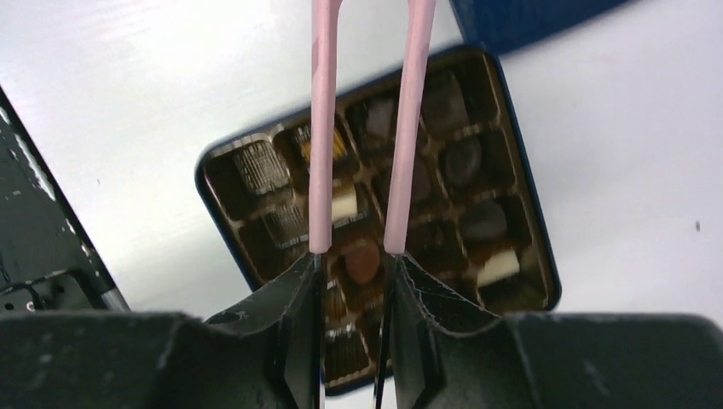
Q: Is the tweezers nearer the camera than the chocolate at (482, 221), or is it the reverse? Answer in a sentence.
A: Checking the tweezers against the chocolate at (482, 221), the one with less depth is the tweezers.
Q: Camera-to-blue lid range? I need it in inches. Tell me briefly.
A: The blue lid sits 9.7 inches from the camera.
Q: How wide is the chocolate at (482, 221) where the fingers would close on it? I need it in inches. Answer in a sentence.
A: The real width of the chocolate at (482, 221) is roughly 1.3 inches.
